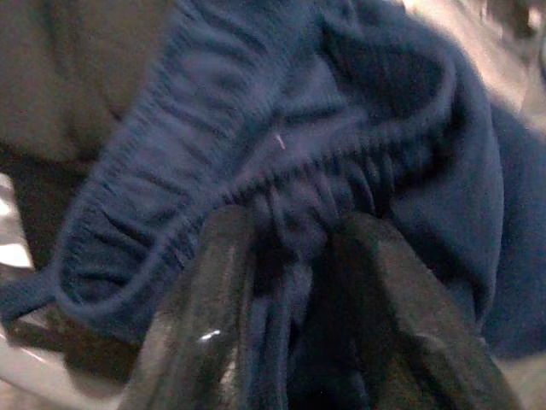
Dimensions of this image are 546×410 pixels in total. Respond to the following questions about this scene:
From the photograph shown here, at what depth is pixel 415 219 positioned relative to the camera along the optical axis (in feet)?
0.311

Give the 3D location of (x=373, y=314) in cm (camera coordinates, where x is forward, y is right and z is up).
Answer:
(6.5, 1.8, -2.1)

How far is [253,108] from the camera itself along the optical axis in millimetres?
112

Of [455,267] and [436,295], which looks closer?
[436,295]

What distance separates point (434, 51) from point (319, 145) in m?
0.040

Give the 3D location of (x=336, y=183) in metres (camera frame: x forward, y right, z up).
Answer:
(0.098, 0.017, 0.006)

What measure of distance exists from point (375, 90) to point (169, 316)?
9.0cm

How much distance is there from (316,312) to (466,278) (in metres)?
0.042

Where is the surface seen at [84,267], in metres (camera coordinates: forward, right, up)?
(0.107, -0.060, -0.020)

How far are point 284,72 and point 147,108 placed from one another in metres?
0.048

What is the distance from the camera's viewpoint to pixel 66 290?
10.4cm

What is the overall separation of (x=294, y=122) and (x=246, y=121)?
16 millimetres

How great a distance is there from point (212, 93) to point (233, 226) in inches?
2.13

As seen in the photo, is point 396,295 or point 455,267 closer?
point 396,295

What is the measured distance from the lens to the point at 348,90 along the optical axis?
11.5 cm

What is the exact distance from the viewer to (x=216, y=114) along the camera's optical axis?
0.376 feet

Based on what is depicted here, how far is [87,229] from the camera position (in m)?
0.109

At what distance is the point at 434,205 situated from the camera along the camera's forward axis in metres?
0.093

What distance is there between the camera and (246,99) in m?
0.113

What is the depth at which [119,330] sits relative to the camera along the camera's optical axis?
0.099 meters
